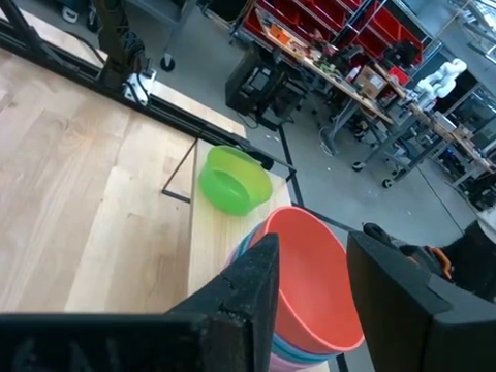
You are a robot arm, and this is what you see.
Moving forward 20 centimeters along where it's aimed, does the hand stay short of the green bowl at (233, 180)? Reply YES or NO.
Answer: YES
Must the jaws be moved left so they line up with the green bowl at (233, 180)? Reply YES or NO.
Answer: YES
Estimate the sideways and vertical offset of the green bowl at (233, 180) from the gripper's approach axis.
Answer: left: 8.0 centimeters / down: 11.4 centimeters
